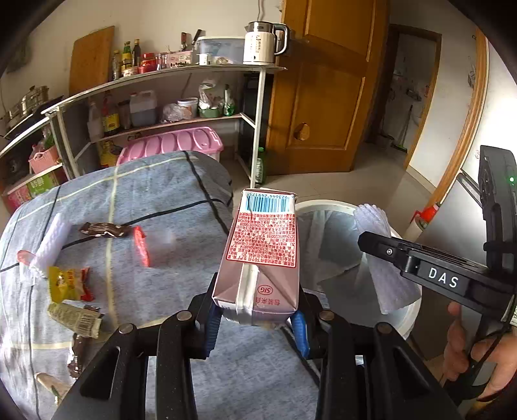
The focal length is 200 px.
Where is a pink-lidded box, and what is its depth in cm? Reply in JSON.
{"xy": [257, 282], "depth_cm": 8.5}
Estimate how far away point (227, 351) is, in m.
0.149
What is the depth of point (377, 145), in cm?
234.5
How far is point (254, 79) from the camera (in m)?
1.016
